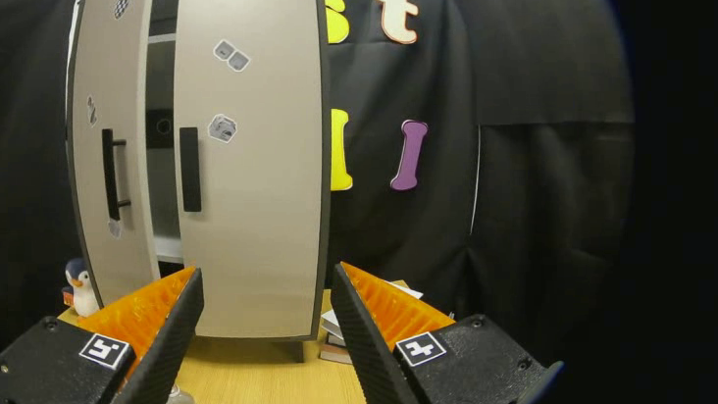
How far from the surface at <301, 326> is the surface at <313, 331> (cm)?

3.4

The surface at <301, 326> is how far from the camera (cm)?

54.4

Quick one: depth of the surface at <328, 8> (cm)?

88.5

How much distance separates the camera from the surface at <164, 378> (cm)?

6.8

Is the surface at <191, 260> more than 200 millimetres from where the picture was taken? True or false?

True

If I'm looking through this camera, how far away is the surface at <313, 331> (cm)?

55.8

